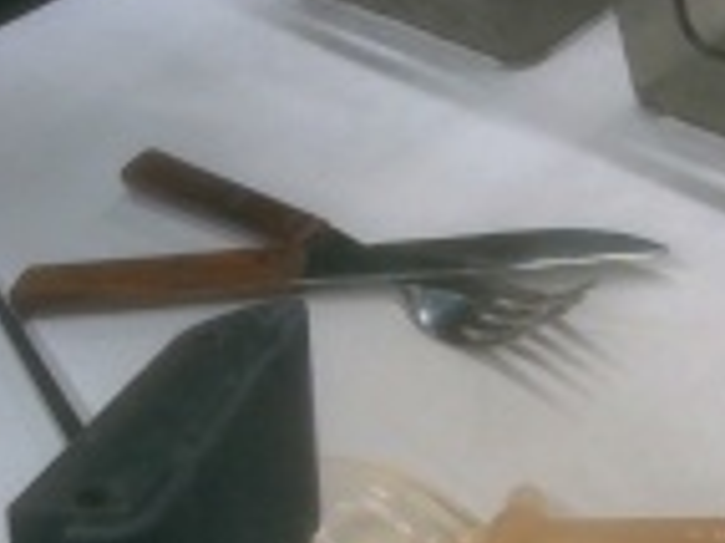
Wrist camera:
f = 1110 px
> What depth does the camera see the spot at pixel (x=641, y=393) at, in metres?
0.250 m
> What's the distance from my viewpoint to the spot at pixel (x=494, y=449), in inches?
10.0 in
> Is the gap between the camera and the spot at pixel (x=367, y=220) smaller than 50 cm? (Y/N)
Y
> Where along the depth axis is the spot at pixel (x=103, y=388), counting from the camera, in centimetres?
32.3 cm
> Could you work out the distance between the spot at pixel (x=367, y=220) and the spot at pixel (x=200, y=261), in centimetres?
5.0 cm
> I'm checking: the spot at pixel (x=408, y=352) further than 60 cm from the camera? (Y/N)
N
